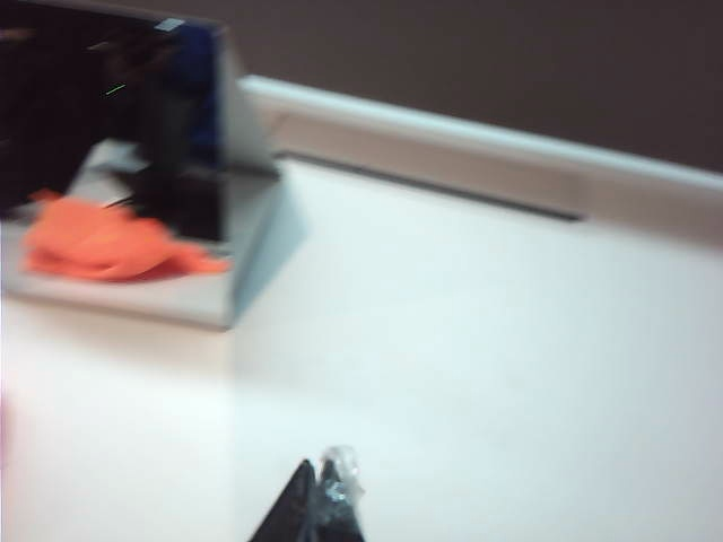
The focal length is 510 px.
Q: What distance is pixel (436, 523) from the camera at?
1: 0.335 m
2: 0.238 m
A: 1: 0.335 m
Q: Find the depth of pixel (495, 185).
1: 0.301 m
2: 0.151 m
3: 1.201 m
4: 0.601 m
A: 4: 0.601 m
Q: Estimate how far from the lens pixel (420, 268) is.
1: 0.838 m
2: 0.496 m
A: 2: 0.496 m
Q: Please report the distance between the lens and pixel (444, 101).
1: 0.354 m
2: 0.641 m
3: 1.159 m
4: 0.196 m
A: 2: 0.641 m
